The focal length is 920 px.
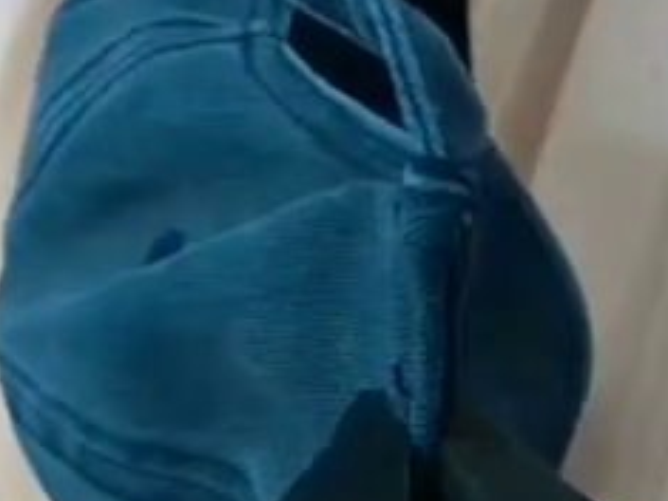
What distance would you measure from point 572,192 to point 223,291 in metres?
0.262

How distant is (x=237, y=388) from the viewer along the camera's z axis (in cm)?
12.5

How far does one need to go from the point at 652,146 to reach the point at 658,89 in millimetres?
23

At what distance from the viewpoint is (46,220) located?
0.151 meters

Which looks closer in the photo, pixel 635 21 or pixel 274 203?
pixel 274 203

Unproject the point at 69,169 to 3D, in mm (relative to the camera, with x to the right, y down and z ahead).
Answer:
(-43, -13, 150)

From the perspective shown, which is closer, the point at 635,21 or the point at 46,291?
the point at 46,291

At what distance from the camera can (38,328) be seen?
0.468 ft

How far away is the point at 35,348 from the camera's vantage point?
0.468ft

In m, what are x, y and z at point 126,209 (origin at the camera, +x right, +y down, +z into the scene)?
(-0.032, -0.006, 0.143)

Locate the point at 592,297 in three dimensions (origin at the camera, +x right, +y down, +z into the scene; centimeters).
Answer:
(9.9, 1.8, 35.6)

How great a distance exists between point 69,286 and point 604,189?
0.865ft

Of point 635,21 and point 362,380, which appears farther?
point 635,21

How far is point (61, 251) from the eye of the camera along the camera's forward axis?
0.148m

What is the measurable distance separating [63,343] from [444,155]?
0.068 metres

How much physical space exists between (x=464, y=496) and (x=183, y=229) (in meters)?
0.073

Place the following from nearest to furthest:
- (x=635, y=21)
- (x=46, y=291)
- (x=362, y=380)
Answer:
(x=362, y=380), (x=46, y=291), (x=635, y=21)

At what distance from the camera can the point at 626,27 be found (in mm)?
370

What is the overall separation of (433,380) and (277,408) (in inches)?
1.24

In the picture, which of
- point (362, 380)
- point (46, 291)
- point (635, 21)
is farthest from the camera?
point (635, 21)

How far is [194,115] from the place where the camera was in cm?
13.8

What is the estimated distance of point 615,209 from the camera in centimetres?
35.9

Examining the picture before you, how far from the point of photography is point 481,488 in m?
0.078
